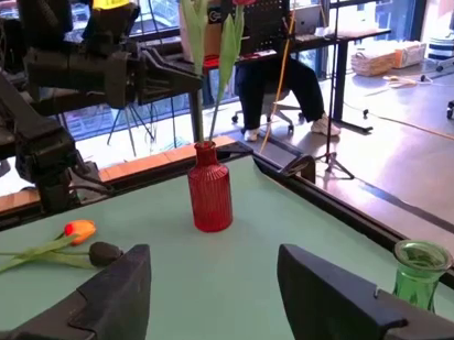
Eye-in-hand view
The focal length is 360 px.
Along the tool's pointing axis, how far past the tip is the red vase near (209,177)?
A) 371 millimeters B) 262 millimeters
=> A
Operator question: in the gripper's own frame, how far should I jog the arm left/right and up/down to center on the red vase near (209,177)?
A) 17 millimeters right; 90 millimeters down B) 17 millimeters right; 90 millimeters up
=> A
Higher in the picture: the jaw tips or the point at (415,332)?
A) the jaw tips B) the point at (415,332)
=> A
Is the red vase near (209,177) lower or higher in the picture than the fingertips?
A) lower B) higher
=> B
